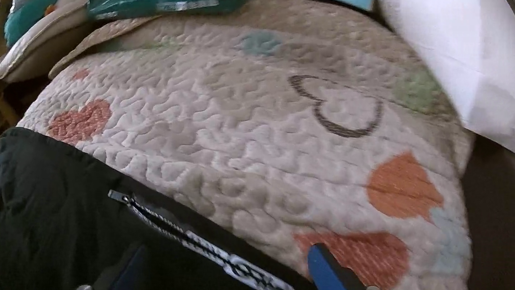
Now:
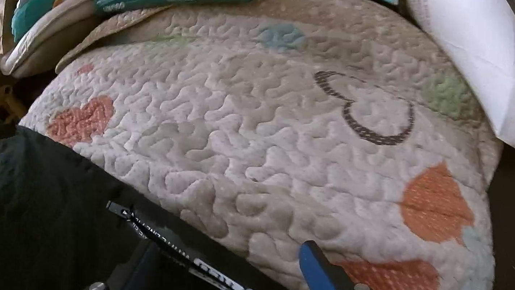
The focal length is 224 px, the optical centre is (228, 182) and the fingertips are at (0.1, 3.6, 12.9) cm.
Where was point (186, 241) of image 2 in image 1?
[180, 218]
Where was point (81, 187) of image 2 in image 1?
[83, 180]
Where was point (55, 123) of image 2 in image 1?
[55, 125]
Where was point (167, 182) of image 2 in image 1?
[162, 171]
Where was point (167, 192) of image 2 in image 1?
[163, 180]
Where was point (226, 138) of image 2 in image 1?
[211, 135]
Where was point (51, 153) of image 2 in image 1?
[53, 151]
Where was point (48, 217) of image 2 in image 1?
[50, 210]
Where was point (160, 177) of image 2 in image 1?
[156, 167]
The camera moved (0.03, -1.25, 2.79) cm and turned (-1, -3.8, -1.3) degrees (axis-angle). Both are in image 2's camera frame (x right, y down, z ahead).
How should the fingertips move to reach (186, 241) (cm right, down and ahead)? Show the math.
Same point in image 1: (180, 218)
Lens distortion: small
Without the rotation = (180, 218) rotated by (1, 3.8, 1.3) degrees = (195, 213)
Parallax in y = 213 - 241 = -28 px
Pixels from centre = 213 - 182 = 31 px
Depth = (focal length * move down - pixels from centre * move ahead) / parallax = (224 * (-1.25) - 31 * 2.79) / (-28) = (-280 - 86.49) / (-28) = -366.49 / (-28) = 13.1 cm
Right of the camera ≈ -2.5 cm
Down from the camera ≈ 3.6 cm
From the fingertips = (right, down, depth) - fingertips = (-2.5, 3.6, 13.1) - (0.1, 3.6, 12.9) = (-2.6, 0.0, 0.2) cm
Between the fingers? maybe
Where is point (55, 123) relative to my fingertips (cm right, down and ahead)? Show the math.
Same point in image 1: (55, 125)
Lens distortion: too large to triangulate
Depth by eye ≈ 20.2 cm
Right of the camera ≈ -20.7 cm
Down from the camera ≈ -7.1 cm
From the fingertips = (right, down, depth) - fingertips = (-20.7, -7.1, 20.2) - (0.1, 3.6, 12.9) = (-20.8, -10.7, 7.3) cm
Between the fingers? no
